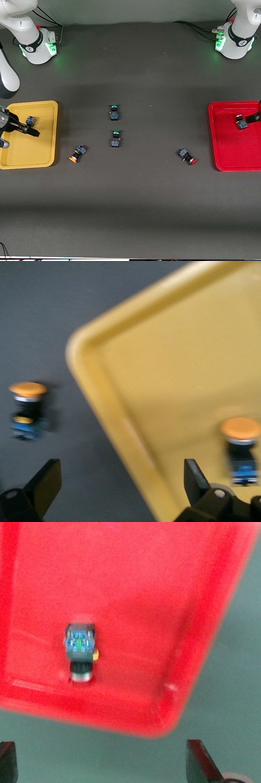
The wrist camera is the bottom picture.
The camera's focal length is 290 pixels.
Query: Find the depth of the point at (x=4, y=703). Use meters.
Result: 0.377
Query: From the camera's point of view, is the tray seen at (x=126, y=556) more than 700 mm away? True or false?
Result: false
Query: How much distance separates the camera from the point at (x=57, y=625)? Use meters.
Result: 0.364
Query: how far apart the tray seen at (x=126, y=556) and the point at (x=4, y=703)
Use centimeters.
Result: 24.4
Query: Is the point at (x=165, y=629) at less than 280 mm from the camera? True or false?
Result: false
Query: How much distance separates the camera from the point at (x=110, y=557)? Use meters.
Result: 0.331
